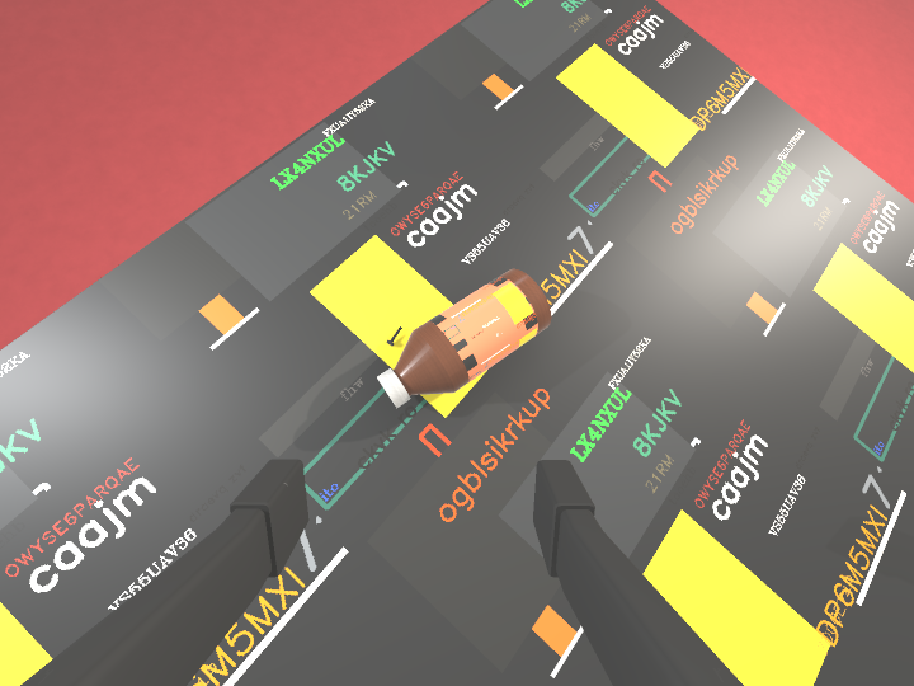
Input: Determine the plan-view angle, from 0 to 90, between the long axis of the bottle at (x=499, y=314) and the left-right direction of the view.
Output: Approx. 35 degrees.
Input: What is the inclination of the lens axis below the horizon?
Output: Approx. 74 degrees.
